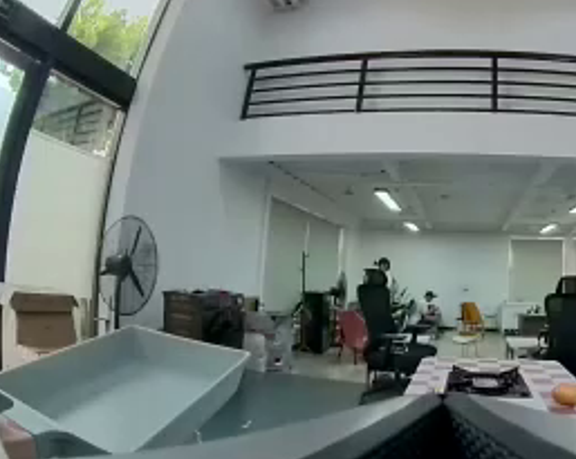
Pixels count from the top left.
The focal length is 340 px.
Tell me how far it is between the spot at (393,343) and the stove at (480,381). -> 2.02 m
Looking at this photo, is the stove at (480,381) or the spot at (245,34) farther from where the picture was taken? -> the spot at (245,34)
Which is farther from the spot the photo was taken from, the spot at (485,144) or the spot at (500,254)? -> the spot at (500,254)
Could you estimate how far the spot at (494,254) is from the camera? -> 5.29 m
The spot at (491,72) closer than the spot at (202,97)? -> yes
how far is the spot at (202,97) from the spot at (494,254) in real life -> 5.22 m
Could you tell me how far apart the spot at (485,144) and the spot at (245,34) really are? -> 3.49 m
Find the distance between the spot at (393,343) and the camera. -> 2.66 m
